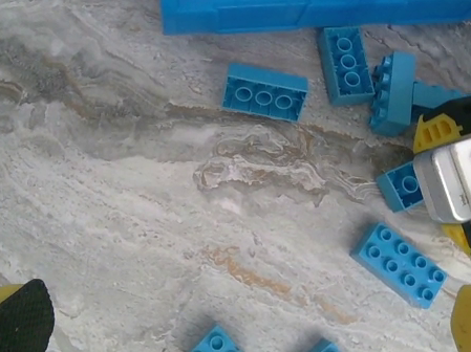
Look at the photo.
> If you ran np.fliplr on the photo, which side would the light blue brick at (382, 251) appear on, right or left? Format: JSON
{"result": "left"}
> Is the light blue brick at (382, 251) lost if only the left half of the frame is kept? Format: JSON
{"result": "yes"}
